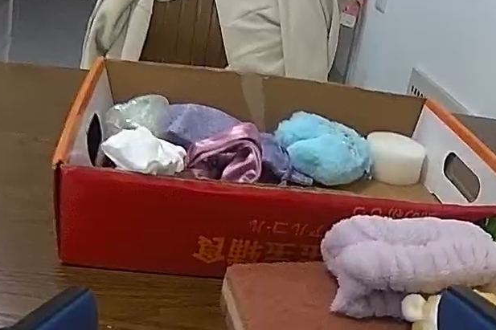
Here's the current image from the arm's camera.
Relative to the camera, what is the 3D location of the blue plush? Give three values in centimetres along the axes x right, y down, z forward.
Answer: (4.6, 0.3, 49.9)
where is the round white sponge relative to the camera? answer as x, y, z in centimetres, using x right, y down, z forward.
Answer: (11.5, 1.0, 53.4)
